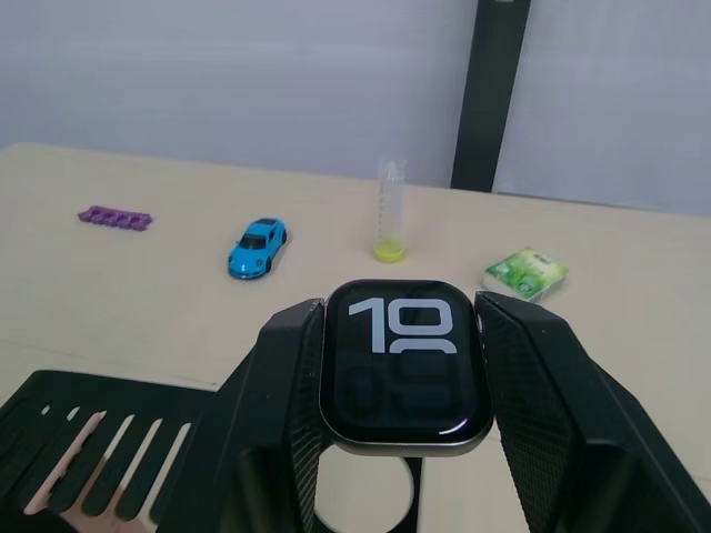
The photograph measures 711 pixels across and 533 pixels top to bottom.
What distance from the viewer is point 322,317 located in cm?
9.7

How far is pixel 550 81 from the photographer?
707mm

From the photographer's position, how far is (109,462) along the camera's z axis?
0.115 meters

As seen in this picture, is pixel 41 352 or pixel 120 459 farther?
pixel 41 352

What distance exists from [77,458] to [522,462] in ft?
0.391

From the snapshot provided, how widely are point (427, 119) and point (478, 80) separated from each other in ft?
0.407

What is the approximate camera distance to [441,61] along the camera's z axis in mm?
756

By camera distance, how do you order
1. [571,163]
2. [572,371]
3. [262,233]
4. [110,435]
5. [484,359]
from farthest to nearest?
[571,163], [262,233], [110,435], [484,359], [572,371]

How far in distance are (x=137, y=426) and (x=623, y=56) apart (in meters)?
0.803

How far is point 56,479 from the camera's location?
133 millimetres

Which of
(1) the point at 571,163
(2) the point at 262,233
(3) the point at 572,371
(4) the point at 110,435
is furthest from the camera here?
(1) the point at 571,163

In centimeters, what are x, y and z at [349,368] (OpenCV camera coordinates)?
(-0.1, 2.1, 9.1)

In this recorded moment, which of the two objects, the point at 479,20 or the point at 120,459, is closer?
the point at 120,459

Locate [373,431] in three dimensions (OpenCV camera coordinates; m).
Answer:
(0.004, 0.032, 0.084)

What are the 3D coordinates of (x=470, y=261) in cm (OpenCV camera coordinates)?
(13.7, -0.3, 52.0)

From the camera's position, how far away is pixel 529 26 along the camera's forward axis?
67.3 cm

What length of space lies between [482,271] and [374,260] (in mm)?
124

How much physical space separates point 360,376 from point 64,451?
9.9cm

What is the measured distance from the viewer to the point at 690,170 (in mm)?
724

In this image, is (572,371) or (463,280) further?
(463,280)

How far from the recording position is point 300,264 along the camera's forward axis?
510 millimetres

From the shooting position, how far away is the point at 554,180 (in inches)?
31.06
